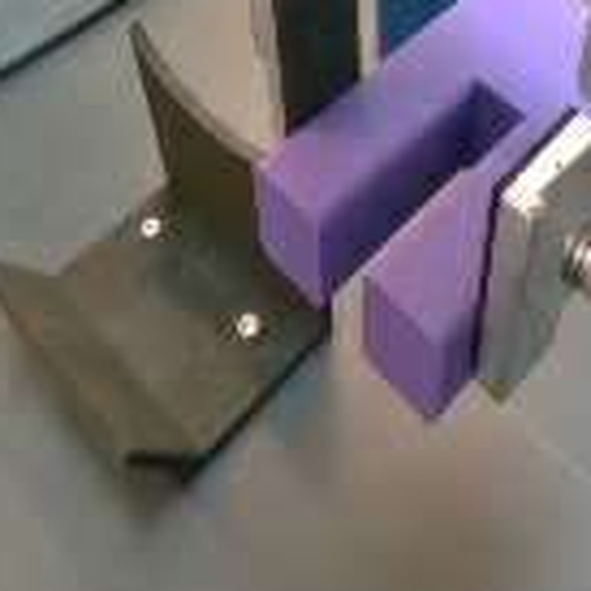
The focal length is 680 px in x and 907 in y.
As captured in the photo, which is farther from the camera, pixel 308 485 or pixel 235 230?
pixel 235 230

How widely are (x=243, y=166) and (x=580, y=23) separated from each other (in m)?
0.162

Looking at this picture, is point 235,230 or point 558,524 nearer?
point 558,524

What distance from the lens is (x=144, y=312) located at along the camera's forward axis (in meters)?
0.326

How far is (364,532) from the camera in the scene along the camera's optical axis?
0.848ft

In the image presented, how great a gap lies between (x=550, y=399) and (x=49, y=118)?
1.047 feet

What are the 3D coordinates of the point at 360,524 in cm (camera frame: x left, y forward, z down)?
(-2.6, 26.1, 6.8)

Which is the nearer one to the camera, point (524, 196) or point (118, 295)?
point (524, 196)

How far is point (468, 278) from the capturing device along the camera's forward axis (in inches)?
5.10

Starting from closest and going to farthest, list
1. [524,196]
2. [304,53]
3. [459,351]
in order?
[524,196]
[459,351]
[304,53]

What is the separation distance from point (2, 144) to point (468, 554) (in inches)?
12.84

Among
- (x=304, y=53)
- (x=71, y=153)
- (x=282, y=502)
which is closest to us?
(x=304, y=53)

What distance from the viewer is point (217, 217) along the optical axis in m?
0.344

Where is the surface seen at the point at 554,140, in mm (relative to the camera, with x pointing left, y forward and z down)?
(-43, 111, -20)

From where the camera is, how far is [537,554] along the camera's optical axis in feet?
0.797

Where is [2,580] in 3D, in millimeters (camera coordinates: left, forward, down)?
(114, 270, 84)

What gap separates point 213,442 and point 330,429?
0.049 metres

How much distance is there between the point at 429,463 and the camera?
0.270 m

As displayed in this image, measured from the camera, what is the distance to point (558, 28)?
0.545 feet

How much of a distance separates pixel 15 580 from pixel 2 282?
9.6 cm

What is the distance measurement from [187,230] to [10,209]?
10.8 centimetres

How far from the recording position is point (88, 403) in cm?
26.2

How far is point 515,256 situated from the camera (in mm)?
110
